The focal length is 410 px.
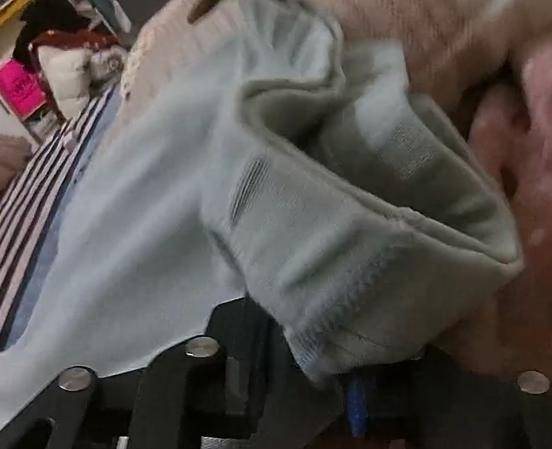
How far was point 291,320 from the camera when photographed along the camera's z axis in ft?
0.259

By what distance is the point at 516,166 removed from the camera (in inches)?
5.29

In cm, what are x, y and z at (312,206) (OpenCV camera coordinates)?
(0.6, -0.3, 7.3)

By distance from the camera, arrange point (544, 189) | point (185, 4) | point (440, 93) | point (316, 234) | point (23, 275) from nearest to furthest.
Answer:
point (316, 234), point (544, 189), point (440, 93), point (23, 275), point (185, 4)

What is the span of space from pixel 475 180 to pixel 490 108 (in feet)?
0.318

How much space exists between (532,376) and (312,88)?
0.080m

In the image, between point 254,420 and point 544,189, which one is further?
point 544,189

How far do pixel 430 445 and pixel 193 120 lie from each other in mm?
136

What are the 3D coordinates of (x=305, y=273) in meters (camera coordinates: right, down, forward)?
(0.005, 0.009, 0.075)

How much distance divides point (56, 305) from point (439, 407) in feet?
0.590

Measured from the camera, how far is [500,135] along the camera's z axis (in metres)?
0.145

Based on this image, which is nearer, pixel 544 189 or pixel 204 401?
pixel 204 401

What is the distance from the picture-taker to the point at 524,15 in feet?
0.459

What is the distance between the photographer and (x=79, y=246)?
17.7cm

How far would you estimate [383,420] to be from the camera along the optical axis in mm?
68

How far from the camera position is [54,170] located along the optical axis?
80.4cm

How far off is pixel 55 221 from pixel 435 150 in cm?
57.2

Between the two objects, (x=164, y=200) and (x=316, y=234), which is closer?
(x=316, y=234)

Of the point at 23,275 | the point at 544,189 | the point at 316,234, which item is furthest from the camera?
the point at 23,275

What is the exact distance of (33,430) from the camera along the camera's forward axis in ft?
0.197

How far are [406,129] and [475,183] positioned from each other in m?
0.020

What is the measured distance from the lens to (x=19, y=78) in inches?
91.80

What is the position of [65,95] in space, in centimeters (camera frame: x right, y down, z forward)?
(-108.2, -61.5, 182.6)
